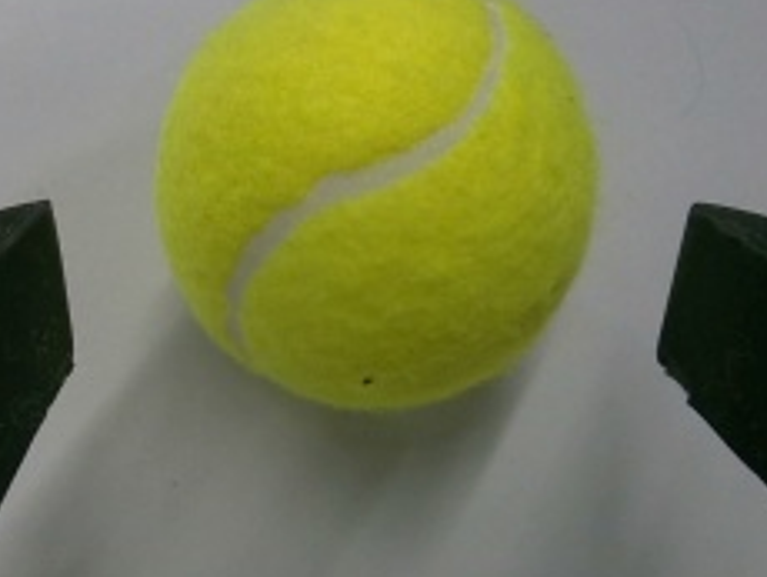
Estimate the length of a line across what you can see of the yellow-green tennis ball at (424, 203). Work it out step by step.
True span ≈ 5.9 cm
Opposite edges: (171, 104), (578, 263)
Apparent span = √((578 − 171)² + (263 − 104)²) = 437 px
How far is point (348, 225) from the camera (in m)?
0.085
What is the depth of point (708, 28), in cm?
19.7
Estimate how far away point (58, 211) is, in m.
0.142
